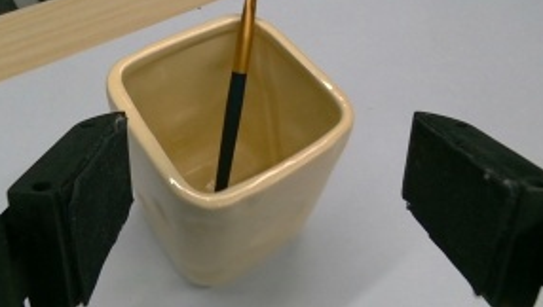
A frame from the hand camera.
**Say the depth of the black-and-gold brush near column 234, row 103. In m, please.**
Roughly 0.20 meters from the viewpoint.

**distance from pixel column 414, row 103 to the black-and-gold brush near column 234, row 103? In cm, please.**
I'd say 19 centimeters.

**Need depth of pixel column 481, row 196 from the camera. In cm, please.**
Around 8 centimeters.

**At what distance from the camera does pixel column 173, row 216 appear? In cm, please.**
About 17 centimeters.

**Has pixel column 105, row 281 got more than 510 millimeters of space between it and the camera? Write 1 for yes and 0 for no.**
0

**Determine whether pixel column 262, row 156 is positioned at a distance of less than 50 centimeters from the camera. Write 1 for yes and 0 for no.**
1

